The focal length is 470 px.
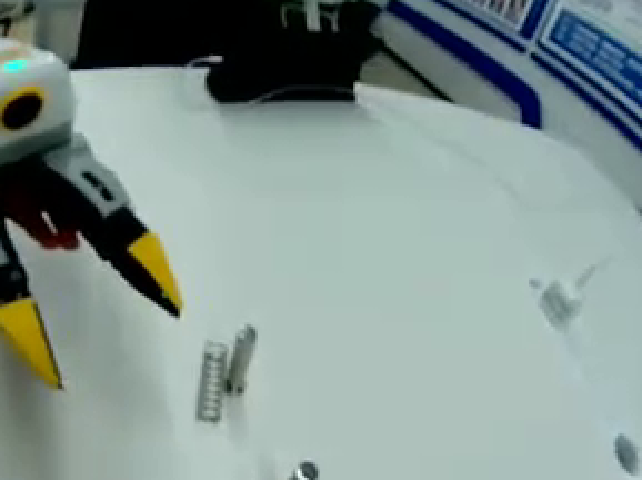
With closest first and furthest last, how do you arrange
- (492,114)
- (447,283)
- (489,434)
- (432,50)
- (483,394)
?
(489,434) → (483,394) → (447,283) → (492,114) → (432,50)

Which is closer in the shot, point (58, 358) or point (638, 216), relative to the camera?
point (58, 358)

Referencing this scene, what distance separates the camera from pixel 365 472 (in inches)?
10.63

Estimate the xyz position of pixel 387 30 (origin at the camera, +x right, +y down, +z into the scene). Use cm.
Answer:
(62.9, -190.7, 389.0)

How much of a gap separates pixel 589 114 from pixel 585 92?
0.429ft

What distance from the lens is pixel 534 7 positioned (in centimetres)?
243.5

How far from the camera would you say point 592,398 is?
38.9 cm

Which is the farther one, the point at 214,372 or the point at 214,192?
the point at 214,192

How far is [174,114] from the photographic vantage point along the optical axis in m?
0.564

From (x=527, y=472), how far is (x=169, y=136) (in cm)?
49.1

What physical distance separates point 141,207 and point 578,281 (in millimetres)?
515

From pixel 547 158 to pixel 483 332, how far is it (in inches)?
23.80

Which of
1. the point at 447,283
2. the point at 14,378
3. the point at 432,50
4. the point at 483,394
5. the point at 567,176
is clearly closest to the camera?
the point at 14,378

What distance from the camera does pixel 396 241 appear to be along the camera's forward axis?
0.468 metres

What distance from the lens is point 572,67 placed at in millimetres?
2241

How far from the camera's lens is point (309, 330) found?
13.68 inches

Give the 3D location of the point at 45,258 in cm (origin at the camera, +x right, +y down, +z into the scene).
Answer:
(-21.9, 0.5, 33.2)

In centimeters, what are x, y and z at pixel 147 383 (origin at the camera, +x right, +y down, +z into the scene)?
(-11.1, 8.9, 27.5)

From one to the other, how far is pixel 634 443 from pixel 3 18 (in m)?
2.888

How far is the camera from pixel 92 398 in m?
0.254

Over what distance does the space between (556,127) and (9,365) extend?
2.743 meters

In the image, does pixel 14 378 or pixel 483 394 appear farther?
pixel 483 394

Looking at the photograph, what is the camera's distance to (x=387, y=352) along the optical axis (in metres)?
0.353
